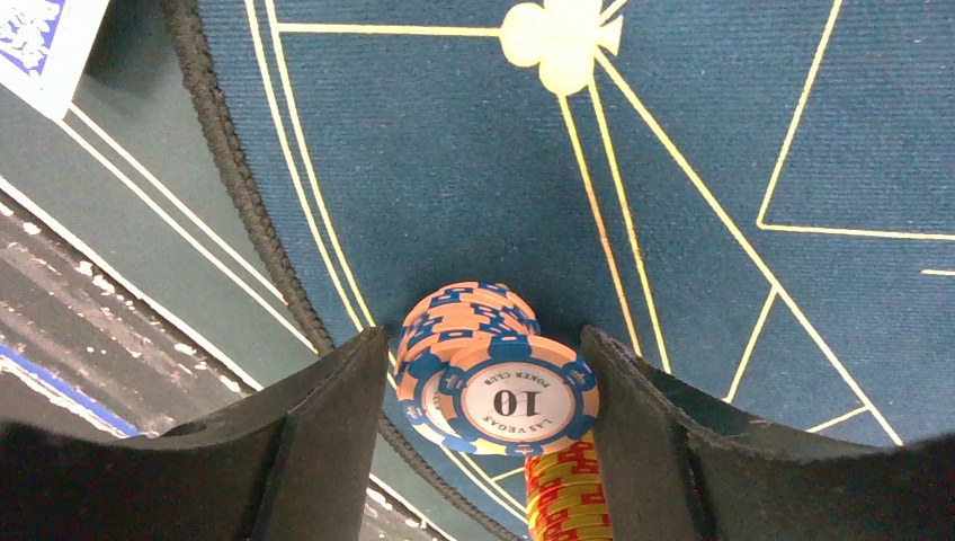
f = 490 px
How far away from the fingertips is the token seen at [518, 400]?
Roughly 3.0 cm.
